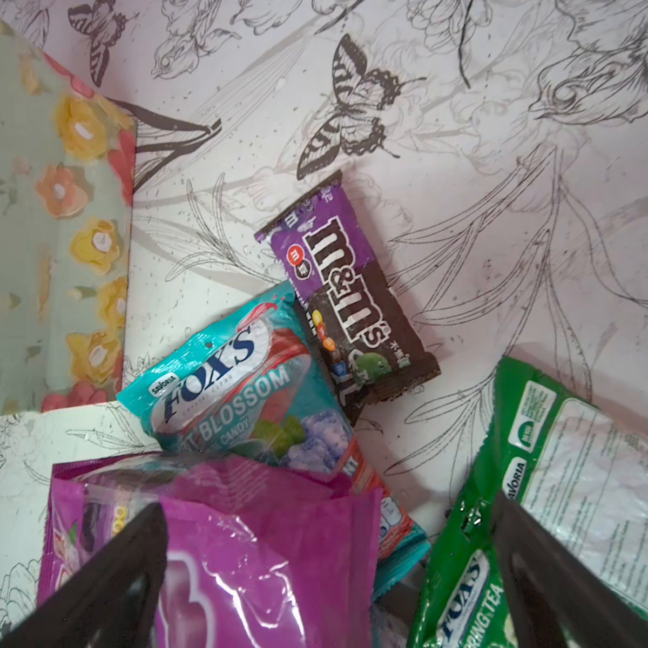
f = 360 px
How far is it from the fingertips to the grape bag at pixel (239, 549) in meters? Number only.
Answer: 0.045
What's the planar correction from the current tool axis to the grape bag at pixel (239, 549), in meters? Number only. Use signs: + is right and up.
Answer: [-0.030, -0.031]
